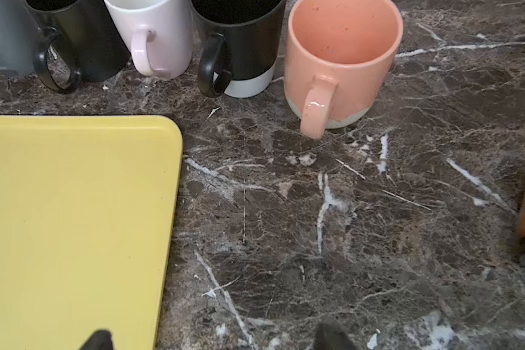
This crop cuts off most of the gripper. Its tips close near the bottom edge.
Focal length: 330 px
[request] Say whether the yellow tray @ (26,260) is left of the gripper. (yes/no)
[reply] Yes
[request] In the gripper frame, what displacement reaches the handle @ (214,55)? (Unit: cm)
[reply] Move the gripper 0.2 cm right, 2.9 cm up and 22.6 cm forward.
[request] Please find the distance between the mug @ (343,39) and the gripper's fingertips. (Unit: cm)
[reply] It's 31.0 cm.
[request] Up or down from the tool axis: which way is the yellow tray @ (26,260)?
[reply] It's down in the gripper's frame.
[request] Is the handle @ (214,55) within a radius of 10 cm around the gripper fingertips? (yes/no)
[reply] No
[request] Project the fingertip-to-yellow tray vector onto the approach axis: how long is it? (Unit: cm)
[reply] 17.1 cm forward.
